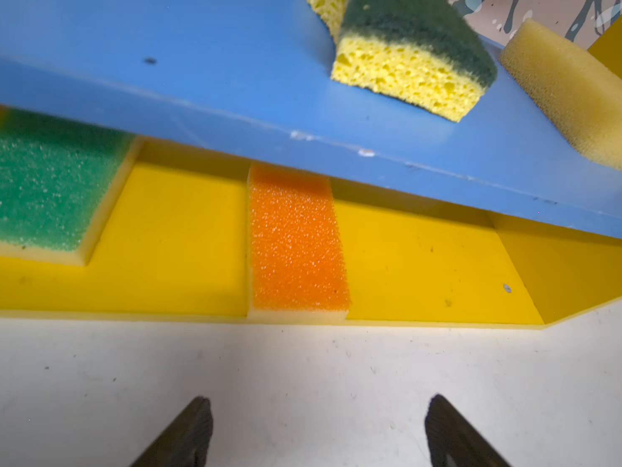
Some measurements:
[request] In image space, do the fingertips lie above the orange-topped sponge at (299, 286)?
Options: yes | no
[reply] no
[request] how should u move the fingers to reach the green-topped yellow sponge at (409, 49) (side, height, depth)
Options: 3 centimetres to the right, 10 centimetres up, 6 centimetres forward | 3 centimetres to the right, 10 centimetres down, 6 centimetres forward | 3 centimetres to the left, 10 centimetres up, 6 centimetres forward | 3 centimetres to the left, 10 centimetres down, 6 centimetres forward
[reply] 3 centimetres to the right, 10 centimetres up, 6 centimetres forward
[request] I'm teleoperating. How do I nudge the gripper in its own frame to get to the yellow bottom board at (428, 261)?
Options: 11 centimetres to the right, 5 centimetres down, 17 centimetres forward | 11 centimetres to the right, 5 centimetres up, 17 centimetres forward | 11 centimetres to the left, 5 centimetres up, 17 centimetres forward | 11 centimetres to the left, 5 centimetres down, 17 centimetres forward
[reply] 11 centimetres to the right, 5 centimetres down, 17 centimetres forward
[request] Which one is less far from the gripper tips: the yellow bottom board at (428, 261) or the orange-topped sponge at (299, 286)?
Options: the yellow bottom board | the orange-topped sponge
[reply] the orange-topped sponge
